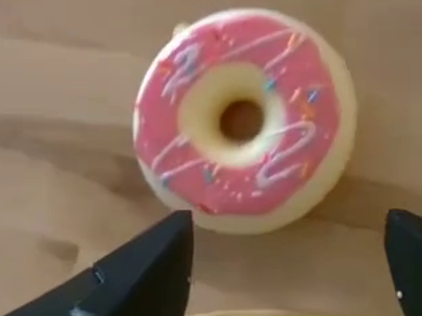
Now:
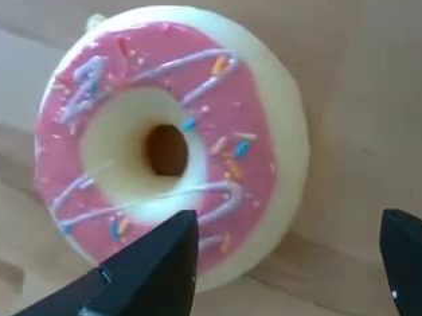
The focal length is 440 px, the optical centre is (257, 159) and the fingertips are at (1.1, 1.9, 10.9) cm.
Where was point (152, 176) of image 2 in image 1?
[230, 139]
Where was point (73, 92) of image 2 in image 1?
[173, 72]
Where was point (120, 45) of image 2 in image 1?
[213, 33]
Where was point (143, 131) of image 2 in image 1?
[223, 104]
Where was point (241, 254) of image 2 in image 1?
[318, 179]
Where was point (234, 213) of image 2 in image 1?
[310, 145]
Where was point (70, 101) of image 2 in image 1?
[170, 79]
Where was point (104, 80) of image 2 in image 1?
[200, 60]
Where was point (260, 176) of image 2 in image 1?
[328, 116]
